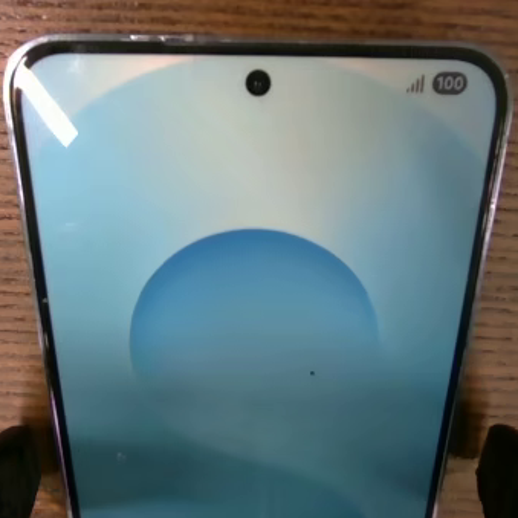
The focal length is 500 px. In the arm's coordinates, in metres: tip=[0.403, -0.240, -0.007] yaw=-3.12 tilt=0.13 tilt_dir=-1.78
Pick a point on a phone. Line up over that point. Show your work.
Phone: at (259, 176)
Going straight down, the gripper lands at: (257, 451)
Gap right in the image ≈ 0.000 m
Gap up in the image ≈ 0.052 m
Image right, in the arm's axes = (cos(yaw), sin(yaw)) = (cos(-3.12), sin(-3.12)) = (-1.000, -0.022)
Image up, in the arm's axes = (-sin(yaw), cos(yaw)) = (0.022, -1.000)
Move = gap right × image right + gap up × image up = 0.000 × (-1.000, -0.022) + 0.052 × (0.022, -1.000) = (0.001, -0.052) m
Target = tip + move = (0.403, -0.240) + (0.001, -0.052) = (0.404, -0.292) m
Length of the move = √(0.001² + (-0.052)²) = 0.052 m
Already lined up (within 0.02 m)? 0.052 ≥ 0.02, so no
